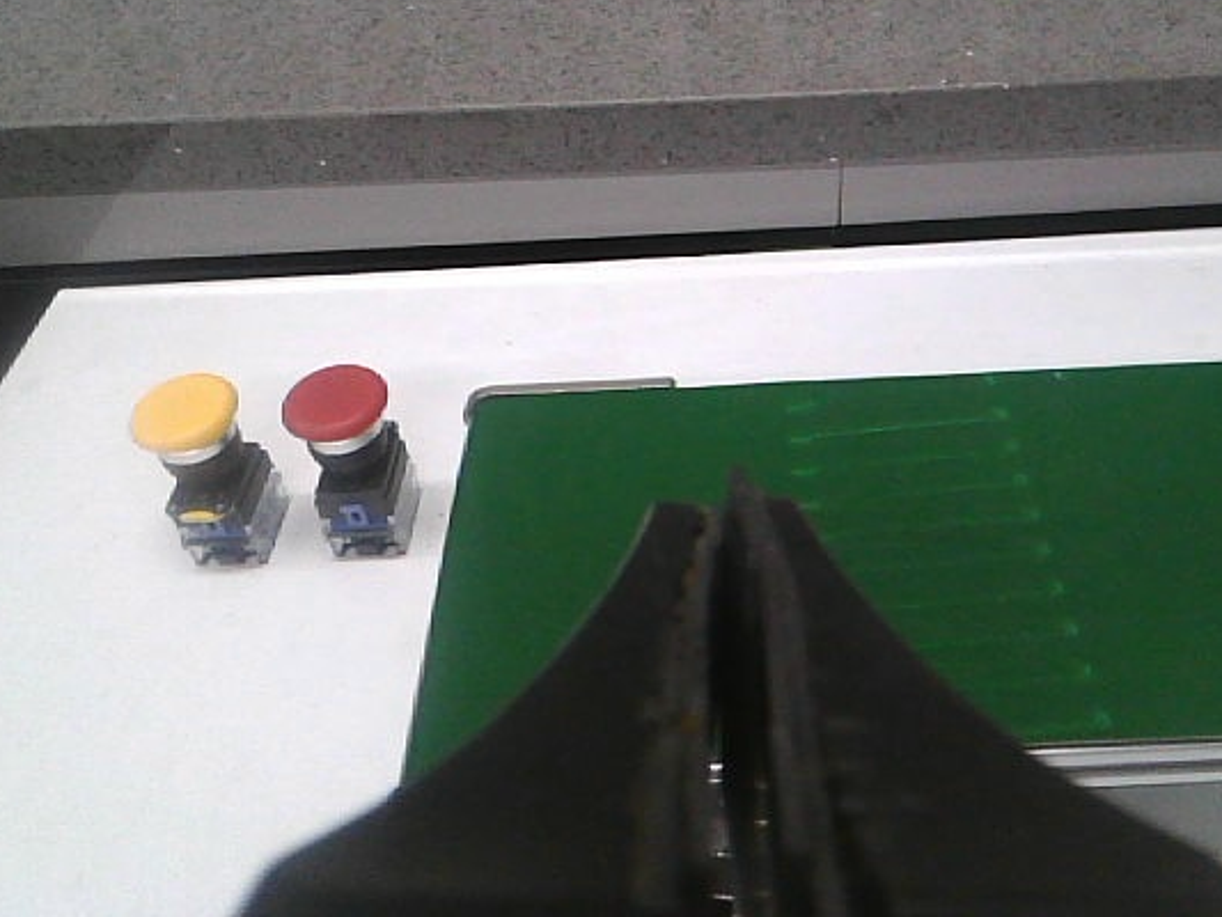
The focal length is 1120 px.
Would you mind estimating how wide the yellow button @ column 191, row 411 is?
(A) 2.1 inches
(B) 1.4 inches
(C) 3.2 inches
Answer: (B) 1.4 inches
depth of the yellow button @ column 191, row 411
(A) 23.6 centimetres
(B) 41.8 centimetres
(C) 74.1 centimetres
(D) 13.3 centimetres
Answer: (B) 41.8 centimetres
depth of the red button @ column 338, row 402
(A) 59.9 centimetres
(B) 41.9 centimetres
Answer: (B) 41.9 centimetres
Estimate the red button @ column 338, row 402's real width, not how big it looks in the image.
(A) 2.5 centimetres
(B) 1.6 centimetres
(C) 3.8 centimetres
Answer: (C) 3.8 centimetres
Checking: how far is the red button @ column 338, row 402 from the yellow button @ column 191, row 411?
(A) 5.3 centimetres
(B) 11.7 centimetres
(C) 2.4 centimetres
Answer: (A) 5.3 centimetres
